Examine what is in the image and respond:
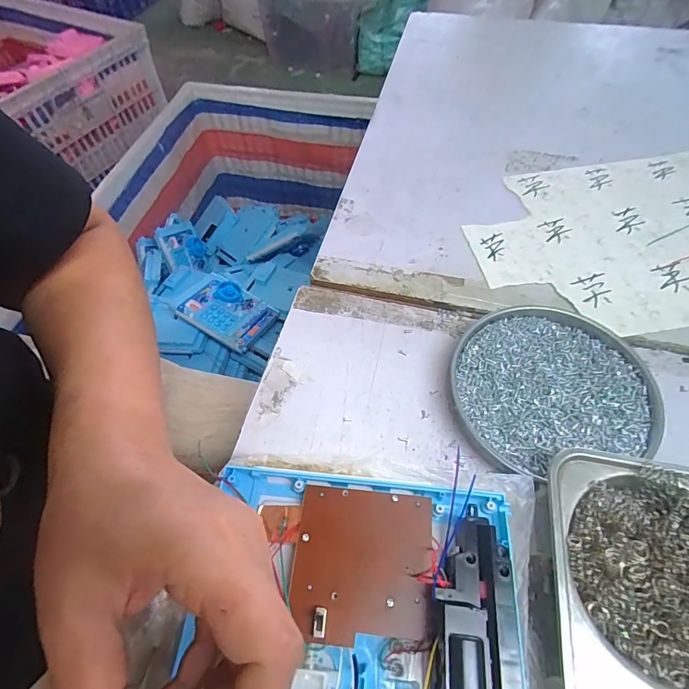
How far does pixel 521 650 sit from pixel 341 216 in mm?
357

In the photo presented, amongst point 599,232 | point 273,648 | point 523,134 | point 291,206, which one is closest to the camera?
point 273,648

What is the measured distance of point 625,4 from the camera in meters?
1.501

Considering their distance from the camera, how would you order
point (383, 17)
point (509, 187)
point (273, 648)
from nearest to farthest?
1. point (273, 648)
2. point (509, 187)
3. point (383, 17)

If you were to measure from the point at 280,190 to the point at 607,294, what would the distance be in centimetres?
110.4

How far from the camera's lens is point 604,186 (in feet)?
1.394

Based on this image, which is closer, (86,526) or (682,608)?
(86,526)

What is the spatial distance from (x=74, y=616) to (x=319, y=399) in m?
0.197

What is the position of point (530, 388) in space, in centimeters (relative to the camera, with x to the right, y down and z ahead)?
(13.6, 3.2, 30.0)

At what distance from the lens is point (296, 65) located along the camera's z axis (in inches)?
73.84

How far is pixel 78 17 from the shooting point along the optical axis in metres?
1.381

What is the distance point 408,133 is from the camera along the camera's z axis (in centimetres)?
48.9

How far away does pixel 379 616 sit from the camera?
0.205 metres

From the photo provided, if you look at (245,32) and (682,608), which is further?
(245,32)

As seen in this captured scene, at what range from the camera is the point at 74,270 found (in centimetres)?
25.9

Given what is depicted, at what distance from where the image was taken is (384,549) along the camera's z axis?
22.0cm

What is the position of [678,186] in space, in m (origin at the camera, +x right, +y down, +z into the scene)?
(0.344, -0.163, 0.422)

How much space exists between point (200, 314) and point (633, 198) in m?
0.649

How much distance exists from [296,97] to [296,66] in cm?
108.5

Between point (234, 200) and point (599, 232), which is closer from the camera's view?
point (599, 232)

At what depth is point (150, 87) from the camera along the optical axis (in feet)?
4.535

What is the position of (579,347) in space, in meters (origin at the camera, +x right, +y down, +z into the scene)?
(0.181, 0.002, 0.315)

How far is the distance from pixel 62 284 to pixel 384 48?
6.435 feet
